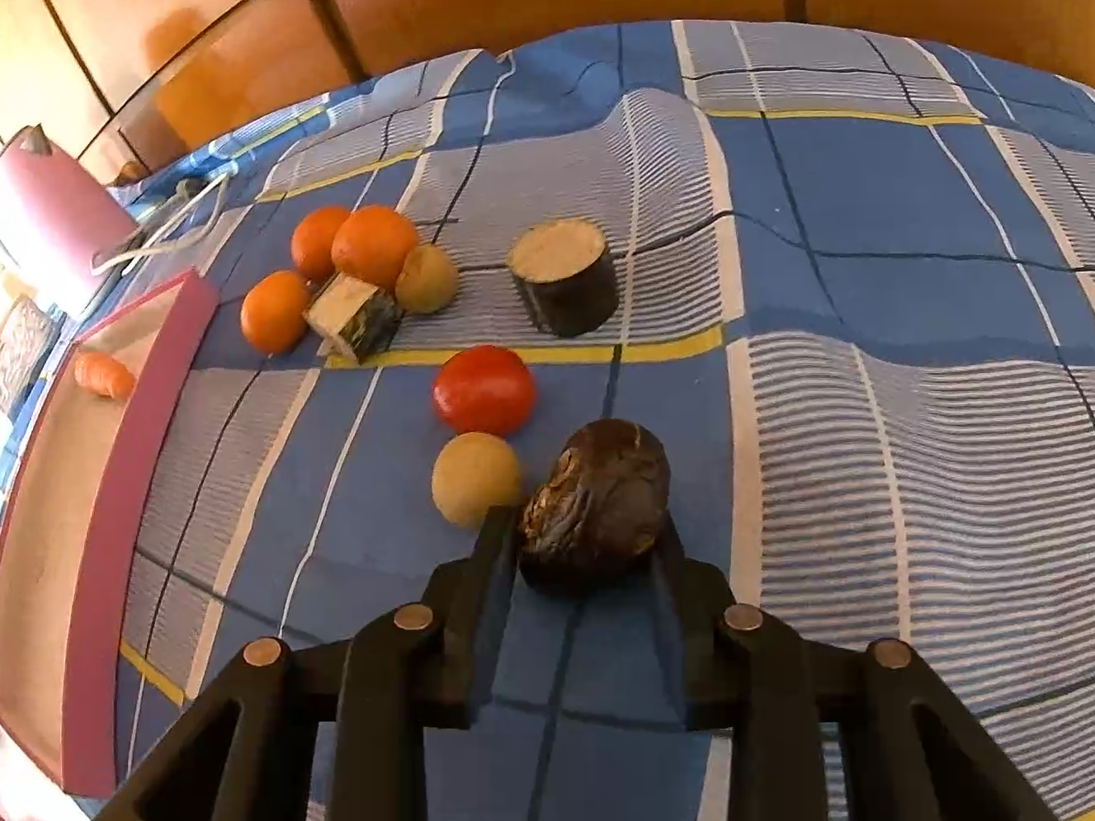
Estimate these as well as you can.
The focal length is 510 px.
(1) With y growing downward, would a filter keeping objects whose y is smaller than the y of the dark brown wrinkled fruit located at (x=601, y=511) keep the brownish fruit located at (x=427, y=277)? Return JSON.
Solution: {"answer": "yes"}
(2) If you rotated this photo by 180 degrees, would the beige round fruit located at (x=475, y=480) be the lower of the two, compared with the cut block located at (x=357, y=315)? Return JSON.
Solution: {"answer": "no"}
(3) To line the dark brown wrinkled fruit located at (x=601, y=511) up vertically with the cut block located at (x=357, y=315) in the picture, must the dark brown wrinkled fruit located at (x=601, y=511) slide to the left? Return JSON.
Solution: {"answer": "yes"}
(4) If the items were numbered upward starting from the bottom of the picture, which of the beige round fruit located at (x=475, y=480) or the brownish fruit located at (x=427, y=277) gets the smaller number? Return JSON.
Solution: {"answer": "the beige round fruit"}
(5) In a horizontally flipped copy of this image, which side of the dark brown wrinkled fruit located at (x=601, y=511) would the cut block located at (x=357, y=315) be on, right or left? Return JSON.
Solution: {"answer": "right"}
